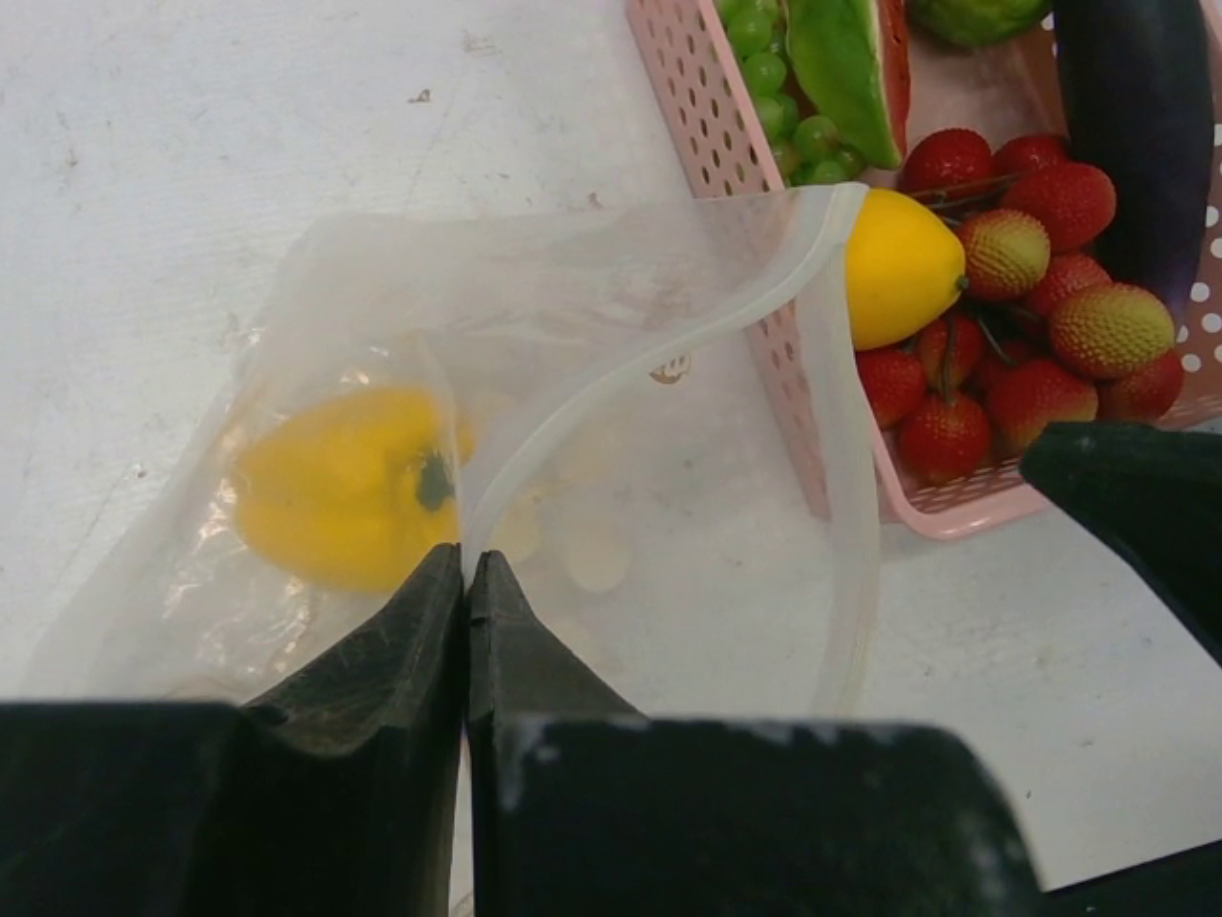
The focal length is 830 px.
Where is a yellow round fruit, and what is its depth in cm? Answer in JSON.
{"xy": [905, 256], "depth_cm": 31.4}
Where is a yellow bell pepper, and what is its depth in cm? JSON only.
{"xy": [344, 478], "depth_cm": 27.8}
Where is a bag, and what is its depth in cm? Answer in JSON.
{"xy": [495, 396], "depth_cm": 36.2}
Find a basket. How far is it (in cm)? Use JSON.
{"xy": [990, 90], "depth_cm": 40.9}
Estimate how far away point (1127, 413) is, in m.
0.33
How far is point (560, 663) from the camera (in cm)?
9.1
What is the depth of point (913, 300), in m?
0.32
